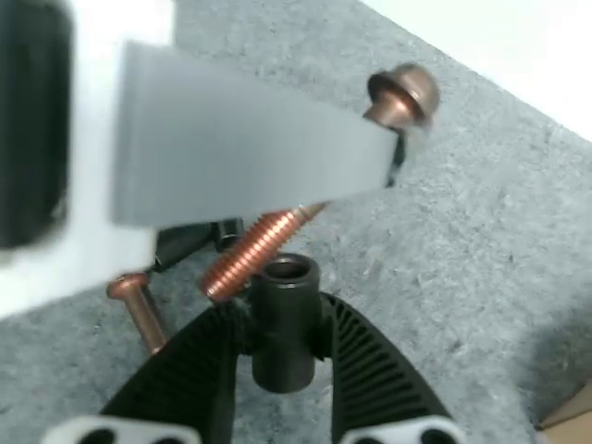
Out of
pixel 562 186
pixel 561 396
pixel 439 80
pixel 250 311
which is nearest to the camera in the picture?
pixel 250 311

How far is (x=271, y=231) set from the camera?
0.329ft

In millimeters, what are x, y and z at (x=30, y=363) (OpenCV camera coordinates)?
(-118, 60, 177)

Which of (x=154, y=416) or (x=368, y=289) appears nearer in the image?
(x=154, y=416)

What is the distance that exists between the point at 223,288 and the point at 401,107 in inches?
2.43

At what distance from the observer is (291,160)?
2.55 inches

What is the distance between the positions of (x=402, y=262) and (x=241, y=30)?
27.3 centimetres

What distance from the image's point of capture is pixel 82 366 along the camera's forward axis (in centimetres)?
18.1

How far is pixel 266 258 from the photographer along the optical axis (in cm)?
10.3

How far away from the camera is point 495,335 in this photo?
233 millimetres

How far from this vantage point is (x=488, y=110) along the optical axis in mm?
394

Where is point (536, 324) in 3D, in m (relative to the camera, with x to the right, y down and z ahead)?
(0.133, 0.059, 0.244)

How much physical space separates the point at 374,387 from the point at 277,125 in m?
0.059

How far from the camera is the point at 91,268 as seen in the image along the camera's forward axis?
51mm

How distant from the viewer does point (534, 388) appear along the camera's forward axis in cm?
21.7

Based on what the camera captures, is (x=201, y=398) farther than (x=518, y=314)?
No

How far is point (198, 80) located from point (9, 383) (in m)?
0.182

